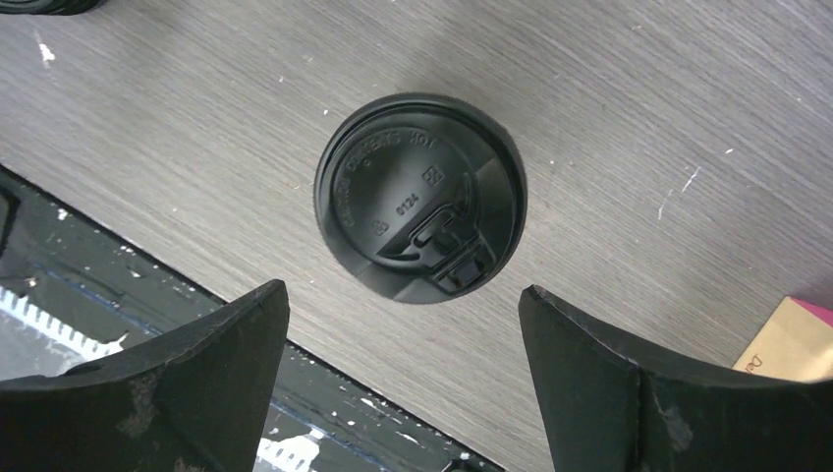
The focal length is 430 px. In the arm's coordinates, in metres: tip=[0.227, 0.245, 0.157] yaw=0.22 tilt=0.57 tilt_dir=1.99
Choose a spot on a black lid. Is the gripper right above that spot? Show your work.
Black lid: at (420, 181)
Going straight down, the gripper lands at: (412, 265)
Gap right in the image ~ 0.004 m
Gap up in the image ~ 0.035 m
Image right, in the arm's axes = (cos(yaw), sin(yaw)) = (cos(0.22), sin(0.22)) = (0.976, 0.218)
Image up, in the arm's axes = (-sin(yaw), cos(yaw)) = (-0.218, 0.976)
Move = gap right * image right + gap up * image up = 0.004 * (0.976, 0.218) + 0.035 * (-0.218, 0.976) = (-0.004, 0.035) m
Target = tip + move = (0.227, 0.245) + (-0.004, 0.035) = (0.223, 0.280) m
Distance to move = sqrt((-0.004)**2 + 0.035**2) = 0.035 m
Lined up (within 0.02 m)? 0.035 >= 0.02, so no
